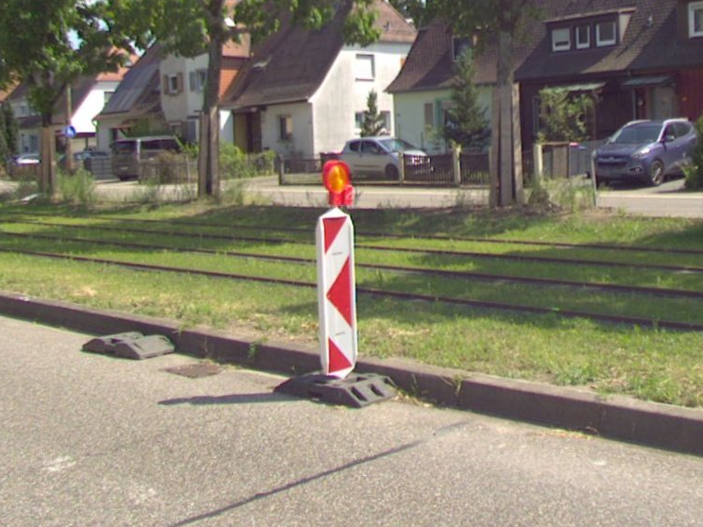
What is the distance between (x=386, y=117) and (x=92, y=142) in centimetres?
2464

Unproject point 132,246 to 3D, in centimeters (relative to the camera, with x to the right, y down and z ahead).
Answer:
(-378, -33, 1689)

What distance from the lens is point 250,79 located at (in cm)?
4848

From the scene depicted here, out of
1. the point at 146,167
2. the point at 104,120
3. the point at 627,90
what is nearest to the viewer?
the point at 627,90

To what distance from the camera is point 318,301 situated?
10.0m

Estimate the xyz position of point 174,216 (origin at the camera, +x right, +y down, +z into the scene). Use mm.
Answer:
(-4303, -1142, 23547)

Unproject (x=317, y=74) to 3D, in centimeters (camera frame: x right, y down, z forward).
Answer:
(-151, -864, 4383)

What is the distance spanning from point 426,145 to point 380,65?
8.96 meters

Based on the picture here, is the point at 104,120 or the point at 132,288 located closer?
the point at 132,288

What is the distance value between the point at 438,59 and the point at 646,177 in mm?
15803

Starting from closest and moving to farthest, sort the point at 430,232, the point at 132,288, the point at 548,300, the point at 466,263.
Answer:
the point at 548,300 < the point at 132,288 < the point at 466,263 < the point at 430,232

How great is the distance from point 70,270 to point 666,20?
2391cm

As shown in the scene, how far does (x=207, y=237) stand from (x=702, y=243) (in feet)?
30.4

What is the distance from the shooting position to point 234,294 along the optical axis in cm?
1077

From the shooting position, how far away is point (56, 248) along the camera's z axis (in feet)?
56.0

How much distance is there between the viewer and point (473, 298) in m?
9.65

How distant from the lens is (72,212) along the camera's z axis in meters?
27.5

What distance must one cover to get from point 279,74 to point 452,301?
38.6 m

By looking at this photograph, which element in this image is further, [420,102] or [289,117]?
[289,117]

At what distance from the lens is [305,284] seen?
444 inches

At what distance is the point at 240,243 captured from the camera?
16.5 metres

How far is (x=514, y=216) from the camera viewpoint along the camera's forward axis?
16.5 m

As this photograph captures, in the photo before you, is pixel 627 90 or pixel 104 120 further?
pixel 104 120
